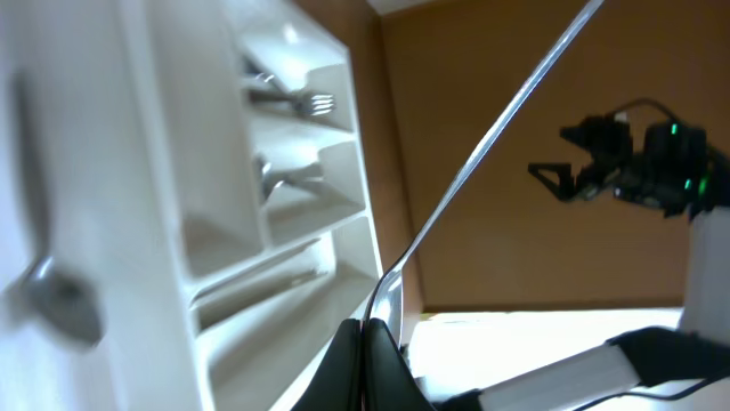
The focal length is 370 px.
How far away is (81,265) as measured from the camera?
7.38 inches

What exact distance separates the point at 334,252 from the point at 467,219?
0.590 m

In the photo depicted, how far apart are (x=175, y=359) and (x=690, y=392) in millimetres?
555

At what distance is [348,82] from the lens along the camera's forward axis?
48.6cm

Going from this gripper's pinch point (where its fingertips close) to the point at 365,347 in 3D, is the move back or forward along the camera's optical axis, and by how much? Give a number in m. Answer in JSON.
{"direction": "back", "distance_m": 0.019}

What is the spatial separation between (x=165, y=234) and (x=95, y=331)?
6.3 centimetres

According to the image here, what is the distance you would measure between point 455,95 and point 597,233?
1.604 ft

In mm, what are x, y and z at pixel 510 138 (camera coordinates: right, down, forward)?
(363, -171, 929)

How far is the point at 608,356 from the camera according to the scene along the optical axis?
0.478m

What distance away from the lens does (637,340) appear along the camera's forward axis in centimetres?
47.1

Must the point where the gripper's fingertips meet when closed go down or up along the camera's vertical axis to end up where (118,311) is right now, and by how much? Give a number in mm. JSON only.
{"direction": "down", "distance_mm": 22}

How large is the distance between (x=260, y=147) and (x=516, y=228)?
79.1cm

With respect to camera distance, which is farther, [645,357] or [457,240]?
[457,240]

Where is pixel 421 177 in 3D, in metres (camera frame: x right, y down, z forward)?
(0.150, -0.079, 1.007)

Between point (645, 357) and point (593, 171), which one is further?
point (593, 171)

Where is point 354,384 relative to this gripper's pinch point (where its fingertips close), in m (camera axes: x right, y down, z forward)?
(-0.001, -0.003, -0.031)

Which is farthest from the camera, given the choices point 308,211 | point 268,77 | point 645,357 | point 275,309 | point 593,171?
point 593,171

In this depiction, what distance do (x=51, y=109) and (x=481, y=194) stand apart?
0.907 metres

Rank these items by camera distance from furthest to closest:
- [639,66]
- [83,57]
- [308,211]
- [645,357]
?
[639,66]
[645,357]
[308,211]
[83,57]

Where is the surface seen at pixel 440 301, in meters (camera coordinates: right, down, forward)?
(0.209, 0.266, 1.036)

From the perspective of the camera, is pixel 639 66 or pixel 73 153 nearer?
pixel 73 153

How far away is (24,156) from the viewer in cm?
17.0

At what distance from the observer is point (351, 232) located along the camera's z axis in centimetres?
50.0

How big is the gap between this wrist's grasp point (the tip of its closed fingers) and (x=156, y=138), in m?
0.153

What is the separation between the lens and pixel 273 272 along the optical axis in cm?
33.9

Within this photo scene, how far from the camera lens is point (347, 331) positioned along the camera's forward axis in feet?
0.273

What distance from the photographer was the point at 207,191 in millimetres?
266
